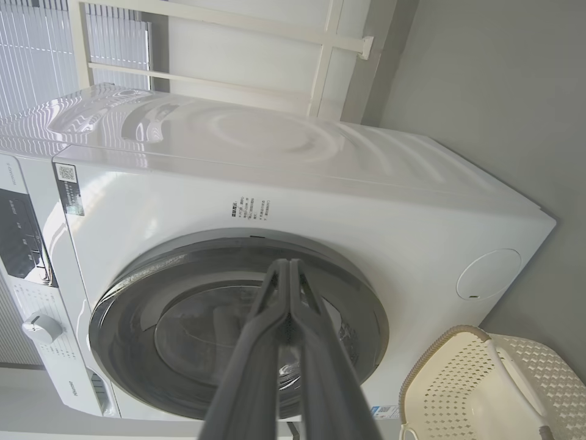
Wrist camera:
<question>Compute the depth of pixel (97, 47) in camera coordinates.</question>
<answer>884 mm</answer>
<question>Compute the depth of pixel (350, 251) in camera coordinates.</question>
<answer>404 mm</answer>
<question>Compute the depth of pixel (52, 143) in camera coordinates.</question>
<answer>323 mm</answer>
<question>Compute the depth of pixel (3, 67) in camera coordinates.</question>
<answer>879 mm</answer>
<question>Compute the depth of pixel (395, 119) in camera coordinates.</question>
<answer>904 mm</answer>
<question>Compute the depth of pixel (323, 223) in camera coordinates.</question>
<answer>374 mm</answer>
